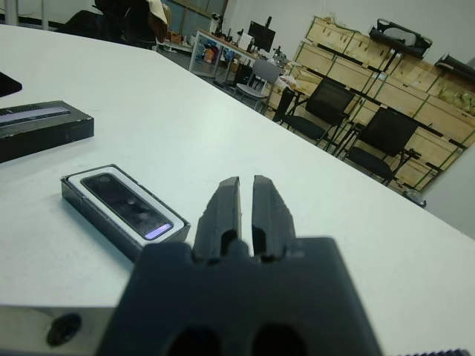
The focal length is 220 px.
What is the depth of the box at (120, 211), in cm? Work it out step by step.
Actual size ≈ 5.2 cm
Opposite edges: (103, 233), (142, 185)
Apparent size = √((142 - 103)² + (233 - 185)²) = 62 px
Distance = focal length × actual size / apparent size = 220 × 5.2 / 62 = 18.5 cm
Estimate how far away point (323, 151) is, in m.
0.60
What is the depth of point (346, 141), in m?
2.45
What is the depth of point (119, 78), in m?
0.48
